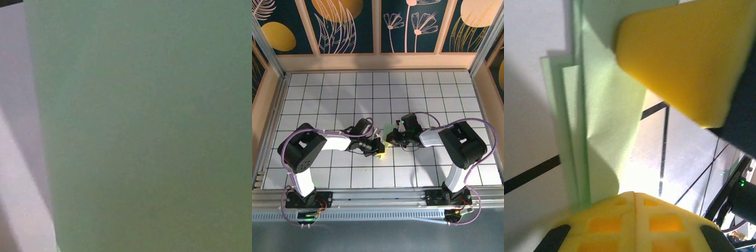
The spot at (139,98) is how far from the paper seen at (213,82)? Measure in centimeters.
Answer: 1.4 centimeters
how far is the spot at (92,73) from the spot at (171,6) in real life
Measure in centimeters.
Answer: 2.1 centimeters
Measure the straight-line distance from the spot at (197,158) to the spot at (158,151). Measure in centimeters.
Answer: 0.8 centimeters
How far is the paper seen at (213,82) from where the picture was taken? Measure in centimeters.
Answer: 6.3 centimeters
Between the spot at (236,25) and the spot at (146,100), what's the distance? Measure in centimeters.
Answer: 1.9 centimeters
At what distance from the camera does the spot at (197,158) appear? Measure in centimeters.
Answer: 6.8 centimeters
